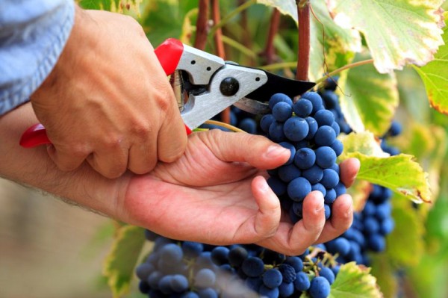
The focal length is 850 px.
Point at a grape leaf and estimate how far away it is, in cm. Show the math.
Location: (386, 167)
Edges: (340, 138), (430, 195)
Apparent span = sqrt((430 - 340)^2 + (195 - 138)^2) = 107 px
True span ≈ 7.5 cm
Depth = focal length * true span / apparent span = 850 * 7.5 / 107 = 59.6 cm
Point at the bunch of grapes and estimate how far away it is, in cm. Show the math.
Location: (368, 219)
Edges: (353, 260), (399, 124)
Apparent span = sqrt((399 - 353)^2 + (260 - 124)^2) = 144 px
True span ≈ 12.9 cm
Depth = focal length * true span / apparent span = 850 * 12.9 / 144 = 76.1 cm
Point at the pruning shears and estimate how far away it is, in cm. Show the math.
Location: (205, 87)
Edges: (24, 132), (313, 83)
Apparent span = sqrt((313 - 24)^2 + (132 - 83)^2) = 293 px
True span ≈ 19.8 cm
Depth = focal length * true span / apparent span = 850 * 19.8 / 293 = 57.4 cm
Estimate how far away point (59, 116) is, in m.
0.519
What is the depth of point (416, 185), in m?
0.599
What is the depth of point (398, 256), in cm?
84.7
